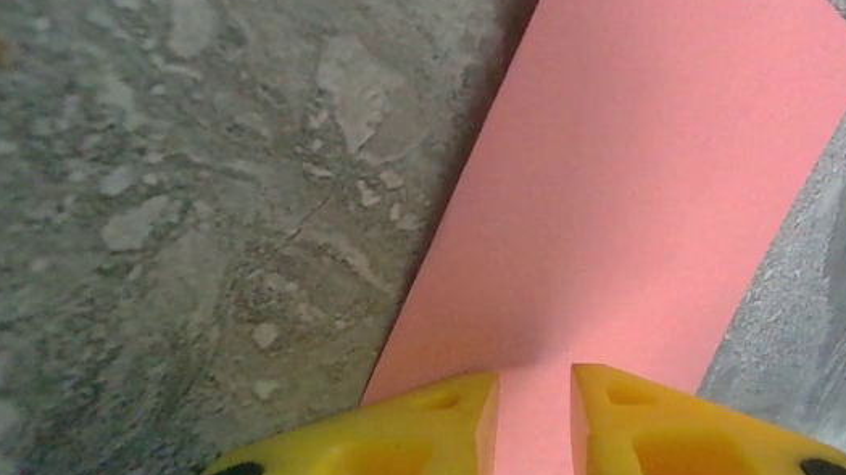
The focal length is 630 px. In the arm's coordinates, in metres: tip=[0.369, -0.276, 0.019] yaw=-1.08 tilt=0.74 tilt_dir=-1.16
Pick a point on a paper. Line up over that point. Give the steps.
Paper: at (682, 81)
Where the gripper would land: (514, 389)
Offset right in the picture ≈ 0.031 m
Offset up in the picture ≈ 0.041 m
Picture right, in the arm's axes = (cos(yaw), sin(yaw)) = (cos(-1.08), sin(-1.08)) = (0.471, -0.882)
Picture up, in the arm's axes = (-sin(yaw), cos(yaw)) = (0.882, 0.471)
Move = offset right × picture right + offset up × picture up = 0.031 × (0.471, -0.882) + 0.041 × (0.882, 0.471) = (0.051, -0.008) m
Target = tip + move = (0.369, -0.276) + (0.051, -0.008) = (0.420, -0.284) m
Length of the move = √(0.051² + (-0.008)²) = 0.052 m
Lined up already (within 0.02 m)? 0.052 ≥ 0.02, so no
